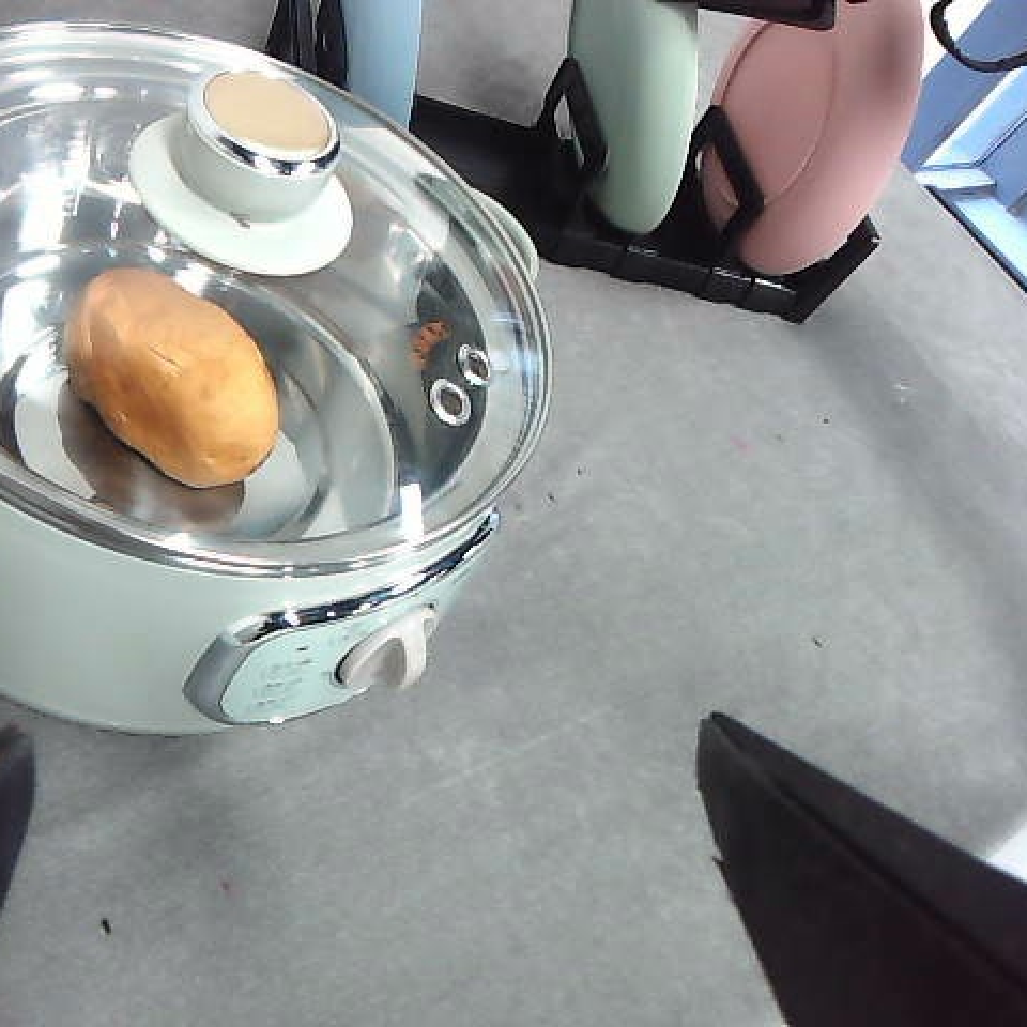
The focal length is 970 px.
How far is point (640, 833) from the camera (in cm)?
43.1
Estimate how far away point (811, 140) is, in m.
0.599
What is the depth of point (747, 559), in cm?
55.6
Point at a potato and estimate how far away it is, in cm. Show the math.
Position in the image: (165, 364)
Endpoints: (78, 304), (271, 449)
Apparent size = √((271 − 78)² + (449 − 304)²) = 241 px
Real size ≈ 8.9 cm
Depth = focal length × real size / apparent size = 970 × 8.9 / 241 = 35.8 cm
